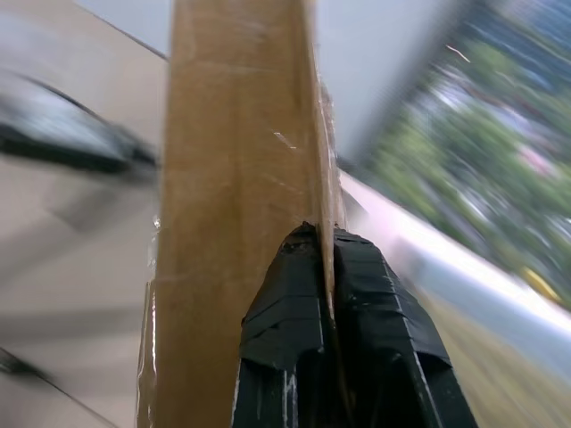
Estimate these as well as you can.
**Camera distance of the spot at pixel (225,272)? Round it. Tell me briefly.**
It's roughly 4 inches from the lens.

**Of the spot at pixel (219,106) and the spot at pixel (260,323), which sits deeper in the scene? Tell me briefly.**
The spot at pixel (219,106), I'd say.

**Estimate the camera's range to the spot at pixel (318,279). Round it. Tell me briefly.**
Roughly 3 inches from the viewpoint.

